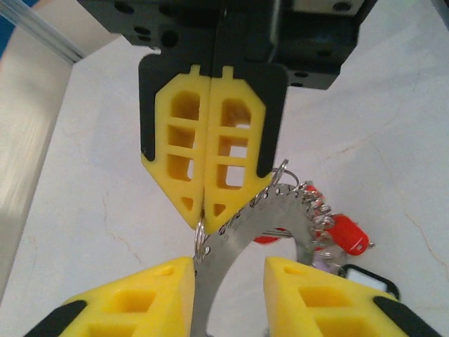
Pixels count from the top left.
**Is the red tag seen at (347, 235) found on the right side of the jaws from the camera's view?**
yep

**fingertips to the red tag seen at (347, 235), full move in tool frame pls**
9.3 cm to the right, 6.8 cm down, 10.1 cm forward

